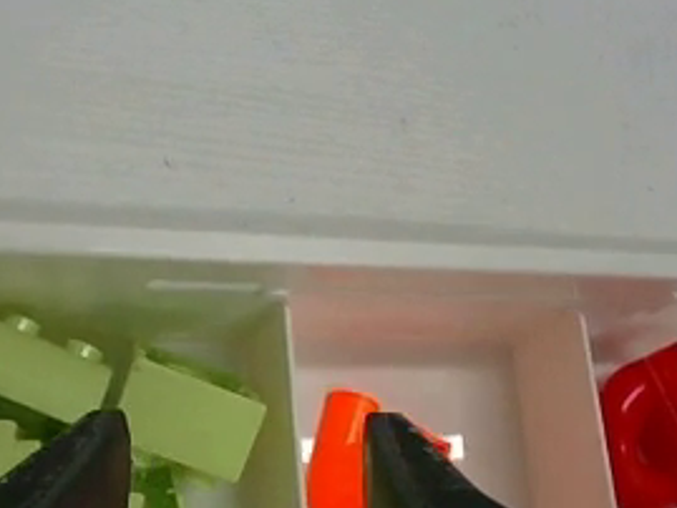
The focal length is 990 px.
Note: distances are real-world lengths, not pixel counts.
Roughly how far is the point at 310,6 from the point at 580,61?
103mm

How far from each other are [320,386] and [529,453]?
67 mm

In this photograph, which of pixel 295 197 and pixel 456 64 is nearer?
pixel 295 197

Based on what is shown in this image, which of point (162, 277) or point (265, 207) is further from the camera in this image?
point (265, 207)

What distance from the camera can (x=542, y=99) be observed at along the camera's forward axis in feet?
1.153

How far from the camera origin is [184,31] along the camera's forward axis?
0.307 metres

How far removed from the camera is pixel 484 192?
328 mm

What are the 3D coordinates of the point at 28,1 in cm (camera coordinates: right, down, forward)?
(-9.1, -7.4, 29.1)

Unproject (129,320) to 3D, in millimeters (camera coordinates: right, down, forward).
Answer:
(-51, 16, 238)

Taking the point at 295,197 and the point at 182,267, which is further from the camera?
the point at 295,197

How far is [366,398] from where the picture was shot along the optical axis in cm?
27.5

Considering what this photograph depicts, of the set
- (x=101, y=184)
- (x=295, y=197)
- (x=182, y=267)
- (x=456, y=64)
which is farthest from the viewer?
(x=456, y=64)

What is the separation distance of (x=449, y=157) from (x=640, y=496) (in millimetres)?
122

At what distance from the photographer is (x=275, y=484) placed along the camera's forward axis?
0.238 metres

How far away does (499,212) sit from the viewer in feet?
1.073

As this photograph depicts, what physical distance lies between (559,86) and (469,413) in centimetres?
13.1

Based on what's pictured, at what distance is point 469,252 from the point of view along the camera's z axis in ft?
0.790

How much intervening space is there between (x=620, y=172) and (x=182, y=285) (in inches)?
7.42

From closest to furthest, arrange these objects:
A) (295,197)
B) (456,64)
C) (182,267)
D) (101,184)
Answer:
(182,267) → (101,184) → (295,197) → (456,64)

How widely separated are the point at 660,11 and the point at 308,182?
173 mm

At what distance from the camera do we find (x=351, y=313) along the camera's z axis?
0.256m

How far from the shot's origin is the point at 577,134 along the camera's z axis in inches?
13.85

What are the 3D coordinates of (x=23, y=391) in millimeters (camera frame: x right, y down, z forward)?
(-65, 29, 200)
